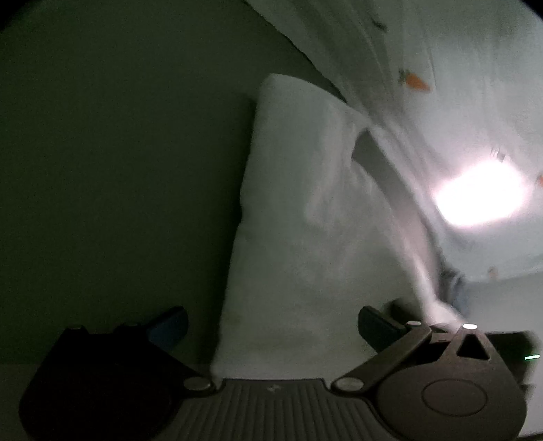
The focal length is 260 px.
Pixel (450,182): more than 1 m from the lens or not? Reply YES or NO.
NO
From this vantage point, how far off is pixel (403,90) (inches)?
14.9 in
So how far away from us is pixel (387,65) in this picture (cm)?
35.1 cm
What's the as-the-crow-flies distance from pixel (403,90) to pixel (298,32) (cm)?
21.3 cm
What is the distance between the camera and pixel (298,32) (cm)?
35.5 cm
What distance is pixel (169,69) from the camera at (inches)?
7.2 in
